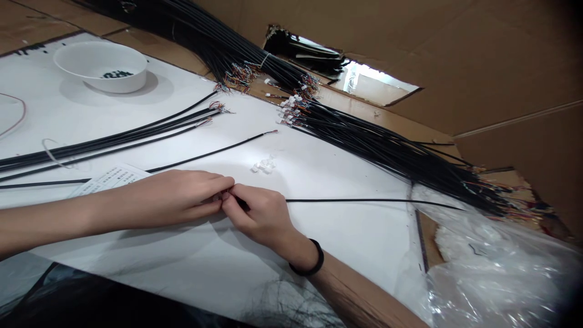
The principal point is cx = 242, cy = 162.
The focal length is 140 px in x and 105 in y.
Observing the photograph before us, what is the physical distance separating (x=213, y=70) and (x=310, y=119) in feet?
0.814

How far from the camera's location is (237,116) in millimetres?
287

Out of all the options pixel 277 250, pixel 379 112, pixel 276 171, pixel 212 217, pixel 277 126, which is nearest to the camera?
pixel 277 250

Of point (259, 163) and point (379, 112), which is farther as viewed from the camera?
point (379, 112)

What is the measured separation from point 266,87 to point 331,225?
395 mm

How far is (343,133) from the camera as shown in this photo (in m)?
0.305

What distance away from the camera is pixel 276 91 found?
340 mm

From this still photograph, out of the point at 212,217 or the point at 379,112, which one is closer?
the point at 212,217

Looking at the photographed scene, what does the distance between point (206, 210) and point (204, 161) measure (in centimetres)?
10.9

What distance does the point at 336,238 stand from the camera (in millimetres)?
225

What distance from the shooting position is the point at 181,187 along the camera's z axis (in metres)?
0.138

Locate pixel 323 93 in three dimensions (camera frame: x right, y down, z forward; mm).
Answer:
(218, -248, 388)

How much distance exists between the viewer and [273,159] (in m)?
0.261

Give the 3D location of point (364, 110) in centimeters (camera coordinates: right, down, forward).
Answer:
(33.1, -19.1, 39.3)

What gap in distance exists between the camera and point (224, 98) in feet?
0.994

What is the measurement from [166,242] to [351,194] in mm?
312

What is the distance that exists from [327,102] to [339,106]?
3.6cm

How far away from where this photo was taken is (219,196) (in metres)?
0.200

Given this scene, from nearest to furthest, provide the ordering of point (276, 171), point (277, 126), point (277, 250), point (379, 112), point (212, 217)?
point (277, 250) → point (212, 217) → point (276, 171) → point (277, 126) → point (379, 112)

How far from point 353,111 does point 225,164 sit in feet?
1.310

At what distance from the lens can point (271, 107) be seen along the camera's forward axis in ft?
1.060

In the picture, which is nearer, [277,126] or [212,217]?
[212,217]

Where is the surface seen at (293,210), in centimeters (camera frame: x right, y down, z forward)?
(8.1, 10.0, 23.0)
